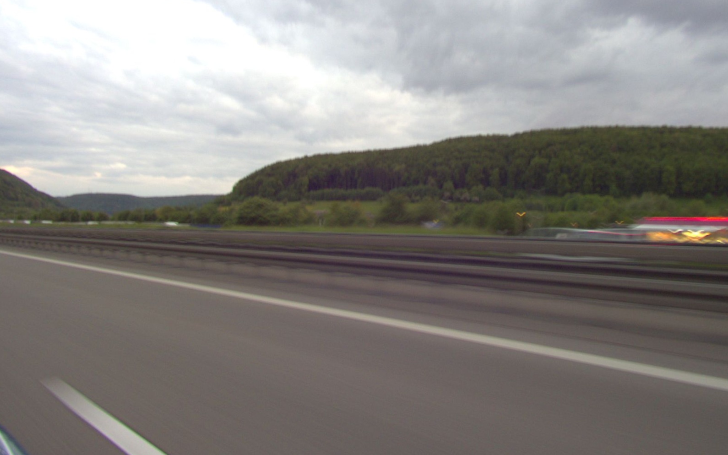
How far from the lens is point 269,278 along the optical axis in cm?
1211

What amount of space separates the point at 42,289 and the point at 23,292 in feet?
1.11

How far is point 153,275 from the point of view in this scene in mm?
13115

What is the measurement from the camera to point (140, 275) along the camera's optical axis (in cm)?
1316

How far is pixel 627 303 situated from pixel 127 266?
49.9 feet

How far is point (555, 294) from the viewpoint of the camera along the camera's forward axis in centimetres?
628

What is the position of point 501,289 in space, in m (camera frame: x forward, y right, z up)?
(6.84, 2.04, -0.88)

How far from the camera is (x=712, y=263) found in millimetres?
5396

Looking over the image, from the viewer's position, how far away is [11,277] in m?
12.9

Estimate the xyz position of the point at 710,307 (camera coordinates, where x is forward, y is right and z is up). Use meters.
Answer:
(5.22, 3.93, -0.88)

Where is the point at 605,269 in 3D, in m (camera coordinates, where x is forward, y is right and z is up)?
(8.20, 4.31, -0.72)

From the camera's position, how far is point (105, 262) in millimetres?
17708

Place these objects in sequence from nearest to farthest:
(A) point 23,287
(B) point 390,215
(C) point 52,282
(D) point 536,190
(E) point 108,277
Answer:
(A) point 23,287 → (C) point 52,282 → (E) point 108,277 → (D) point 536,190 → (B) point 390,215

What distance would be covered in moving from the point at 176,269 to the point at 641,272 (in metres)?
12.7

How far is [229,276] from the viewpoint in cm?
1292

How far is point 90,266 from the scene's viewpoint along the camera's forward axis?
15902 millimetres

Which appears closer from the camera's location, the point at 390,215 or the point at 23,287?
the point at 23,287

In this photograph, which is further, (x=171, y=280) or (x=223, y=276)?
(x=223, y=276)

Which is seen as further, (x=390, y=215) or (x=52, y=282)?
(x=390, y=215)

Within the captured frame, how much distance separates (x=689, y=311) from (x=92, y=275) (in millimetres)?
13872

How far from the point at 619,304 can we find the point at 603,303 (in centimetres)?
19

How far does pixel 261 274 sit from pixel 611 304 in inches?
368

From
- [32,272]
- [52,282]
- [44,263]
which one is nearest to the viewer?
[52,282]
